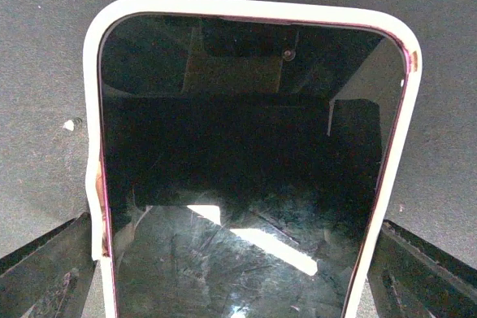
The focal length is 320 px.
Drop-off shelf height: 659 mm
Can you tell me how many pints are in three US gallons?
24 pints
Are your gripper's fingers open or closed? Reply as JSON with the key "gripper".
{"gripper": "open"}
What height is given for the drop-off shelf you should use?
659 mm
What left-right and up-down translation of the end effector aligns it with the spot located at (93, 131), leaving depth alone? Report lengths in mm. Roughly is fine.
left 33, up 37
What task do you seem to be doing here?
Handling a flat, glossy item
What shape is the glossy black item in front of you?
Rectangular with rounded corners
